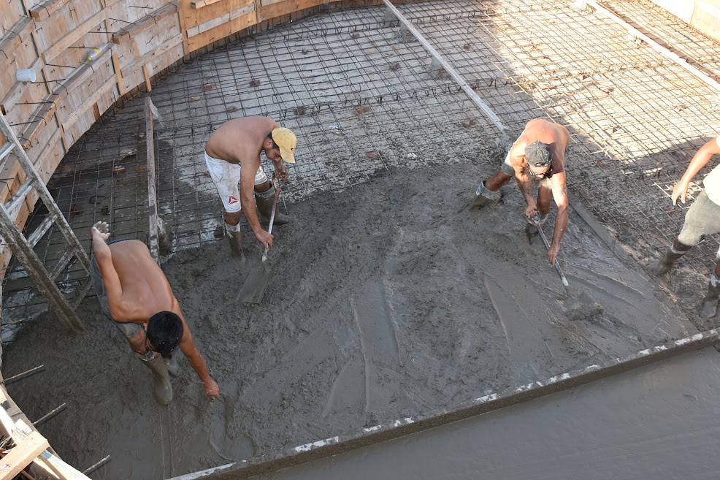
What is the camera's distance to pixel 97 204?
4.98 m

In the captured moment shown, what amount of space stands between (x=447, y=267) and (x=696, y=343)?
5.99ft

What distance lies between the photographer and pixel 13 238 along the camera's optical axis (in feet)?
11.1

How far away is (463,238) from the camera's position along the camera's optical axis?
183 inches

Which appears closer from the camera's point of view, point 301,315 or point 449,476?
point 449,476

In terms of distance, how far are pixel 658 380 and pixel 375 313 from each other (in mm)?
2031

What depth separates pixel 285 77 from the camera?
6590 mm

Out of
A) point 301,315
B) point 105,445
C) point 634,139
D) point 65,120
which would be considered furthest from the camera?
point 634,139

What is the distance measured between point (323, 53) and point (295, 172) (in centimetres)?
237

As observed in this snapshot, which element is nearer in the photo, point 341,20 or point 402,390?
point 402,390

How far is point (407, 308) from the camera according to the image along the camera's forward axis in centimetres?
417

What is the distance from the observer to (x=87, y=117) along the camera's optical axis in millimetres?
5430

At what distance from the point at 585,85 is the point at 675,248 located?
9.69 ft

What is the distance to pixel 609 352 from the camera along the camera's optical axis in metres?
4.01

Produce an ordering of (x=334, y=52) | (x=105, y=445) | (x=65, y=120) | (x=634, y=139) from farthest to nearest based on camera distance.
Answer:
1. (x=334, y=52)
2. (x=634, y=139)
3. (x=65, y=120)
4. (x=105, y=445)

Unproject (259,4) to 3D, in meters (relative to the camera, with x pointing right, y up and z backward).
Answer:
(-1.25, 2.93, -7.07)

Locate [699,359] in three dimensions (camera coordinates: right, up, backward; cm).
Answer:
(245, -86, -411)

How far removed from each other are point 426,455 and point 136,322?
192 centimetres

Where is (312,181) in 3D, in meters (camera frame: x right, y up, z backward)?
(-0.44, 0.55, -5.31)

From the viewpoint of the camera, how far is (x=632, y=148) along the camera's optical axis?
578cm

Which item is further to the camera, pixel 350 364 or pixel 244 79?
pixel 244 79

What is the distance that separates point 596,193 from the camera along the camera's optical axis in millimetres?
5289

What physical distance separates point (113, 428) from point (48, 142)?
2565 mm
